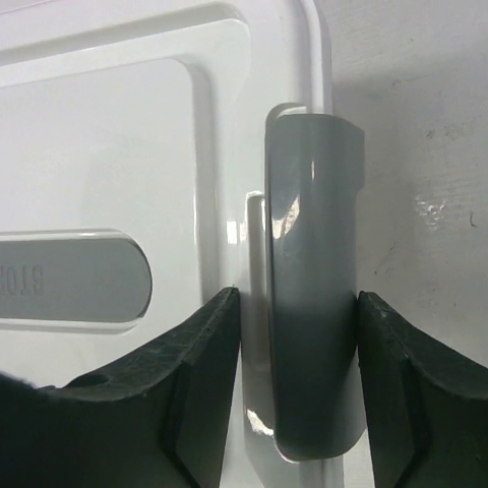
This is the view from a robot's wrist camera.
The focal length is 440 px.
**how wide the grey latch is, in inches?**
1 inch

**What is the maximum extent of the grey latch, in inches?**
4 inches

**how far is it the white lid at (31, 132) to the grey latch at (311, 255)
In inches, please.**
5 inches

